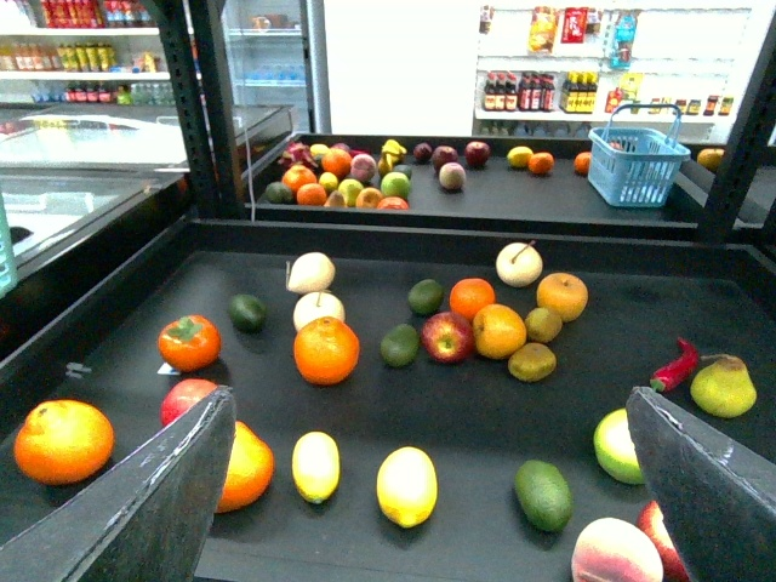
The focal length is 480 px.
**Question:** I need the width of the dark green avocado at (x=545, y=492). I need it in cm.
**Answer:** The dark green avocado at (x=545, y=492) is approximately 5.8 cm in width.

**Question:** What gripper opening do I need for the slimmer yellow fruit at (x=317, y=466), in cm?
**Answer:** From the image, the width of the slimmer yellow fruit at (x=317, y=466) is estimated at 5.6 cm.

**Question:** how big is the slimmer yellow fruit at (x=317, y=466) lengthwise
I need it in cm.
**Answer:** The longest visible dimension of the slimmer yellow fruit at (x=317, y=466) is 8.0 cm.

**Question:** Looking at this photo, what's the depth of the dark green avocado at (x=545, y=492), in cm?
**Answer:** From the viewpoint of this photo, the dark green avocado at (x=545, y=492) is 51.5 cm away.

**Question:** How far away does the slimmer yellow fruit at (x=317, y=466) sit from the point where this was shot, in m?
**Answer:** The depth of the slimmer yellow fruit at (x=317, y=466) is 0.540 m.

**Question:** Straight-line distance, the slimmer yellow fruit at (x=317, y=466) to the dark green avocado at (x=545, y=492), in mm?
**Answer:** Measured point to point, the slimmer yellow fruit at (x=317, y=466) and the dark green avocado at (x=545, y=492) are 250 mm apart.

